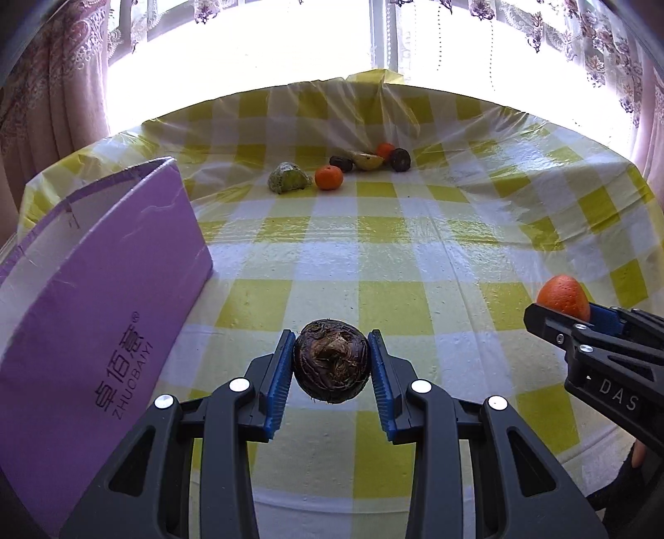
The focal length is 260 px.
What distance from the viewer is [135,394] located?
0.121 meters

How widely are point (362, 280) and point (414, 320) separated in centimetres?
5.8

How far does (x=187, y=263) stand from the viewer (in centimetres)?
19.3

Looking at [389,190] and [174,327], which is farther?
[389,190]

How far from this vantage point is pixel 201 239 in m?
0.215

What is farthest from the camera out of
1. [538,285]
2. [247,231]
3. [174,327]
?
[247,231]

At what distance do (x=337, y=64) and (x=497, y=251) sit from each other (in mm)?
531

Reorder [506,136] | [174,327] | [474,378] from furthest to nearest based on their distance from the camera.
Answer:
[506,136] → [174,327] → [474,378]

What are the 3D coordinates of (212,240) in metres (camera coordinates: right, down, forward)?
(-0.145, -0.042, 0.281)

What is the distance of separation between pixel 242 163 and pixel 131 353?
1.281 feet

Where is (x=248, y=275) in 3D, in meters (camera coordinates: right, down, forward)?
(-0.080, 0.000, 0.232)

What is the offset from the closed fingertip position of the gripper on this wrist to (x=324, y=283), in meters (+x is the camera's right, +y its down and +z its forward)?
(-0.008, -0.028, 0.090)

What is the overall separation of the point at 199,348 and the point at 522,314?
271 millimetres

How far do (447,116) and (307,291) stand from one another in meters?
0.450

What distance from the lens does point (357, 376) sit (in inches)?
3.97

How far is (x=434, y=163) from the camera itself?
408 mm

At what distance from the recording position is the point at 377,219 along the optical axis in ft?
0.971

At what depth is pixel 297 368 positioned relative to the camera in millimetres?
107

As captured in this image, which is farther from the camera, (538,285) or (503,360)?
(538,285)

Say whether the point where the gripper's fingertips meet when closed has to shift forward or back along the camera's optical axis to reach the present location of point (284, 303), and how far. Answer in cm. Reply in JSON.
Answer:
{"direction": "forward", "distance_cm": 7.4}

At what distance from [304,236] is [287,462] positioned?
0.219 m

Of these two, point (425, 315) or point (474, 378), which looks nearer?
point (474, 378)

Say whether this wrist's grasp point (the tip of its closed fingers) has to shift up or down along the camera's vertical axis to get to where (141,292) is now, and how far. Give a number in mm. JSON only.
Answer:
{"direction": "up", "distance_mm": 23}

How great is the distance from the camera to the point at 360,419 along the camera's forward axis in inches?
5.30

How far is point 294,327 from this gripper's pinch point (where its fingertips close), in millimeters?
64

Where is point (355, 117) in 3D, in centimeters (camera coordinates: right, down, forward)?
(4.0, -29.6, 41.4)

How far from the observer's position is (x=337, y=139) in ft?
1.395
